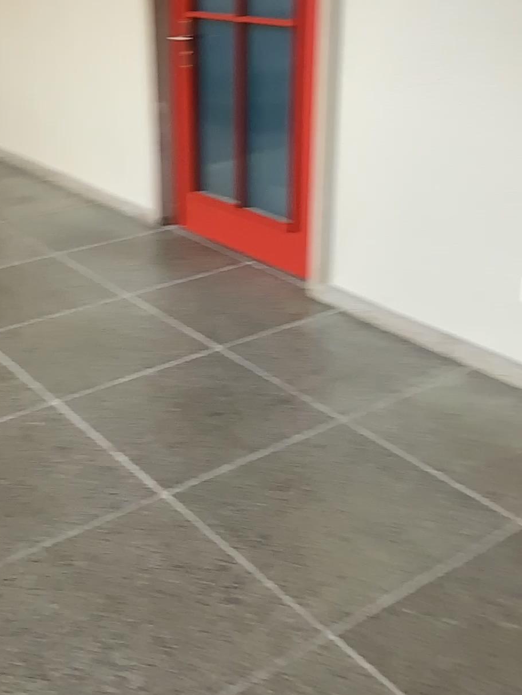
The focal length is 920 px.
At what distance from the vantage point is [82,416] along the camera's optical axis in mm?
2975

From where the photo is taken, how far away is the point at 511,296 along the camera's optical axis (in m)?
3.18

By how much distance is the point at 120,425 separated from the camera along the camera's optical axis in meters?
2.93

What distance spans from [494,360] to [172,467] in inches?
49.8

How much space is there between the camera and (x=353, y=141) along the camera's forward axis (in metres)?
3.59

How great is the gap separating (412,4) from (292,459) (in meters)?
1.65

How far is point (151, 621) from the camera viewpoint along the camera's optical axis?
2.13 meters

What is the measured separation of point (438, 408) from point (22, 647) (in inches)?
62.4

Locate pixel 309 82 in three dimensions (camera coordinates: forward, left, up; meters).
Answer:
(3.74, -0.20, 1.10)

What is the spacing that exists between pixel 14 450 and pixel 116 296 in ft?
4.19

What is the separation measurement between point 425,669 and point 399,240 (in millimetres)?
1873

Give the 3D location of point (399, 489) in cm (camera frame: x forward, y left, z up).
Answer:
(263, -39, -40)

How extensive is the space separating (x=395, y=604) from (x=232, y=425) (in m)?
0.92

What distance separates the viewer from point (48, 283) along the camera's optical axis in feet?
13.3

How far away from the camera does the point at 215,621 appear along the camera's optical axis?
2.13 meters

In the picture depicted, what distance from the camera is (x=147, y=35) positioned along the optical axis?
4566 mm

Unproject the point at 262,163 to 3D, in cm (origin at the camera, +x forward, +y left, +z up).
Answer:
(417, -1, 85)

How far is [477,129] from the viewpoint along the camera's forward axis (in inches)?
122
